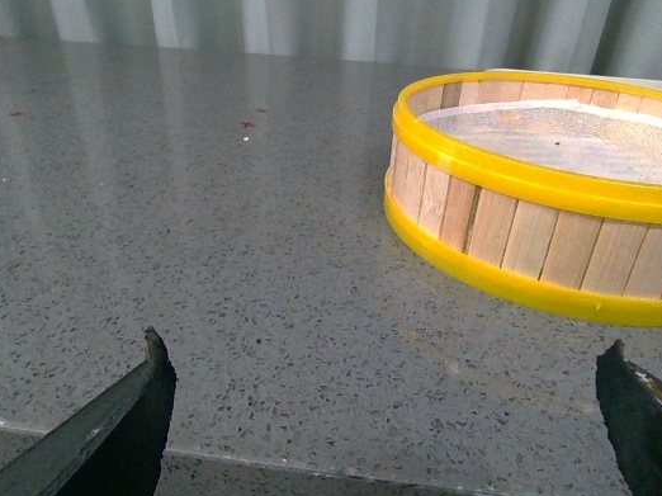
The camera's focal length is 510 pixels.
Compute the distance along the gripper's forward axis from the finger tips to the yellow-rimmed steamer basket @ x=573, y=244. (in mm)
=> About 115mm.
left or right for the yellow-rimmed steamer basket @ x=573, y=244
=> Right.
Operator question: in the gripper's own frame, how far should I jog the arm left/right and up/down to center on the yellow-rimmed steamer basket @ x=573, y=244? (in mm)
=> Right 94mm and down 32mm.
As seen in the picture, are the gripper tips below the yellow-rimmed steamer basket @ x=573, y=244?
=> Yes.
